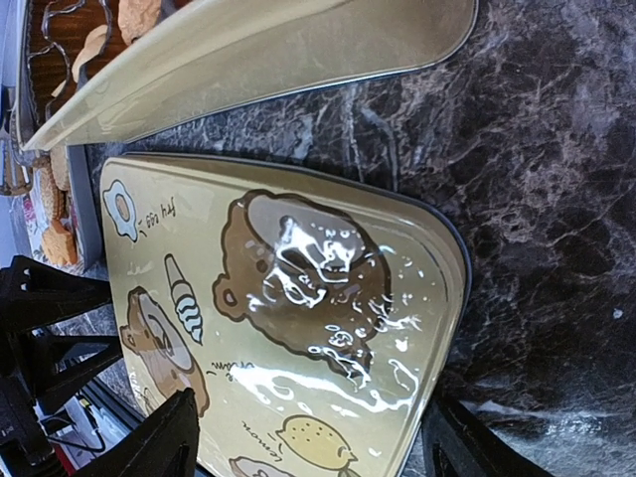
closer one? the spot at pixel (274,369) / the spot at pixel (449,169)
the spot at pixel (449,169)
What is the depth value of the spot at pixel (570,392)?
roughly 6.9 centimetres
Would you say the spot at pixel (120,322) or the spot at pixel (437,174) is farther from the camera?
the spot at pixel (120,322)
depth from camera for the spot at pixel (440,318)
roughly 7.6 centimetres
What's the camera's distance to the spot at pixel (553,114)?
roughly 6.2 centimetres
